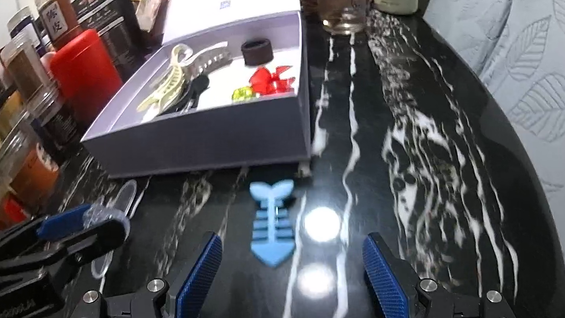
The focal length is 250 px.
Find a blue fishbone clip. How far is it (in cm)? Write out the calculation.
Pixel: (273, 243)
Edges: (253, 224), (290, 223)
Size in the image = √((290 - 253)² + (224 - 223)²) = 37 px
Actual size ≈ 2.3 cm
Depth = focal length × actual size / size in the image = 250 × 2.3 / 37 = 15.5 cm
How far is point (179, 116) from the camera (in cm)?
15.7
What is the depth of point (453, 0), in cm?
47.5
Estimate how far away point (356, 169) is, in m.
0.17
